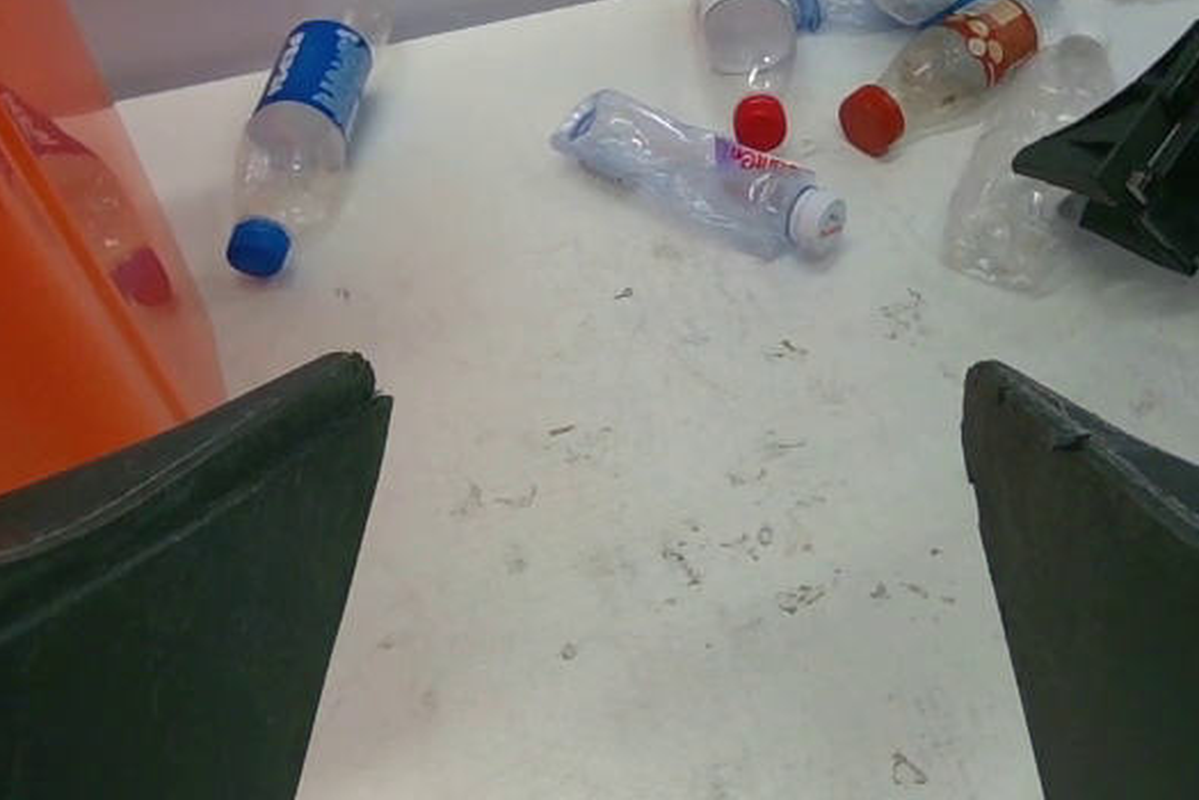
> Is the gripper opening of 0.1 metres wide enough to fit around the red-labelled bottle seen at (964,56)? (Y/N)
Y.
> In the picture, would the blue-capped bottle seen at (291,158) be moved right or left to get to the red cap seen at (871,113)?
Right.
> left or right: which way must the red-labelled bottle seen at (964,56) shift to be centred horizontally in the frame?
Left.
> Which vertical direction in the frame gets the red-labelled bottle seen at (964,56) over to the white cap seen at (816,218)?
Down.
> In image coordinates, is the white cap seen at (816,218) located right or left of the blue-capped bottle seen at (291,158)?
Right.
